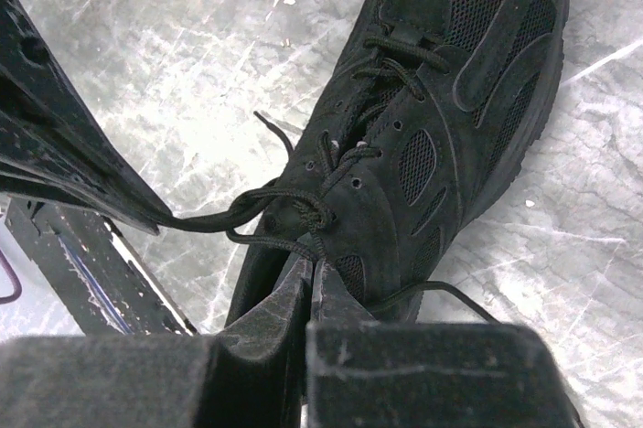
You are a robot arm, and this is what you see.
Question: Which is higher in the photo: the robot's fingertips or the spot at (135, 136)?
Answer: the spot at (135, 136)

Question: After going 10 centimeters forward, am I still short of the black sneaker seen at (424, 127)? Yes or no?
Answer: no

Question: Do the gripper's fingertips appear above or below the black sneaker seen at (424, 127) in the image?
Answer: below

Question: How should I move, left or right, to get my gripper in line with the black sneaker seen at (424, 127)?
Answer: right

